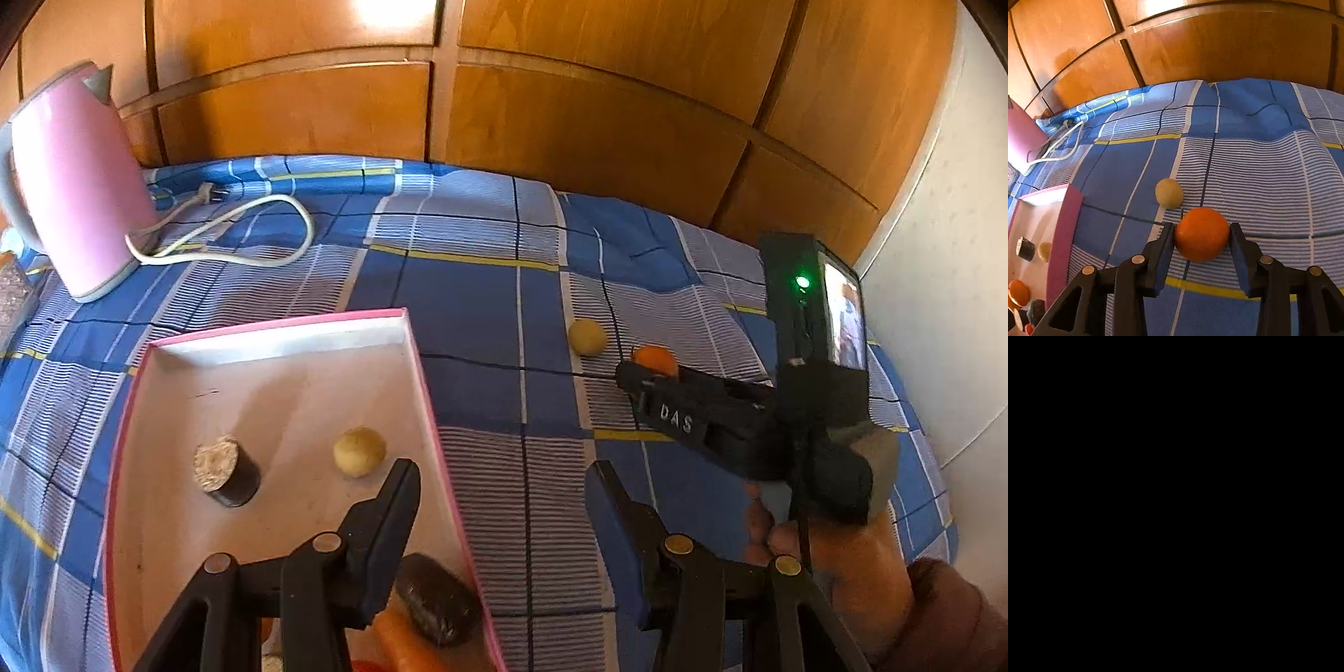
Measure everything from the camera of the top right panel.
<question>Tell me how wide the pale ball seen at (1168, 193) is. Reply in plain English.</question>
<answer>A gripper closing on the pale ball seen at (1168, 193) needs an opening of about 25 millimeters.</answer>
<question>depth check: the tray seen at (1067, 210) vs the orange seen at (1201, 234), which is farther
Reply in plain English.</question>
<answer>Between the tray seen at (1067, 210) and the orange seen at (1201, 234), the greater distance from the camera belongs to the tray.</answer>
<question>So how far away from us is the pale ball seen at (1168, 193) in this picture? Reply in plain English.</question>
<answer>In this image, the depth of the pale ball seen at (1168, 193) is roughly 143 millimeters.</answer>
